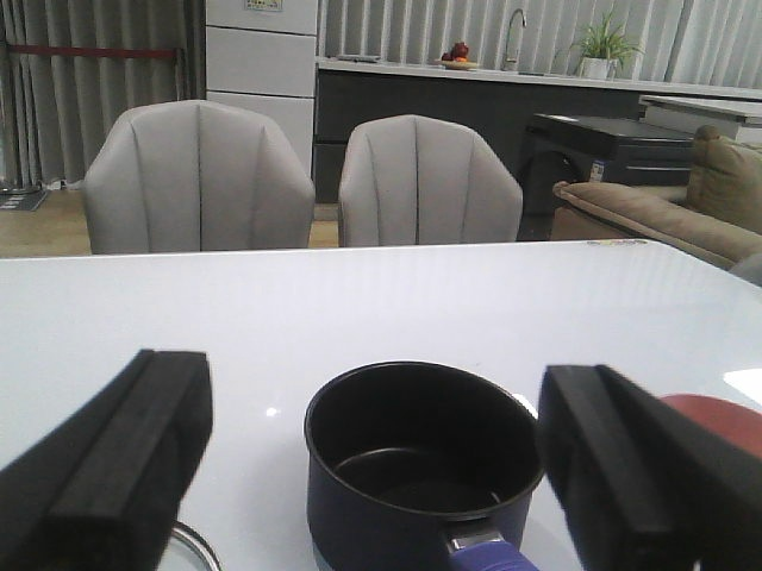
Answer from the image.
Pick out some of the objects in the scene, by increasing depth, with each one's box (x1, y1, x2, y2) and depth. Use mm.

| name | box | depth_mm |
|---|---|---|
| silver metal ring | [170, 521, 223, 571] | 407 |
| black pot | [305, 362, 543, 571] | 492 |
| red bowl | [662, 394, 762, 458] | 520 |
| gray chair | [82, 100, 314, 253] | 1320 |
| gray chair | [339, 115, 523, 246] | 1442 |
| brown cushion | [554, 182, 762, 268] | 1705 |

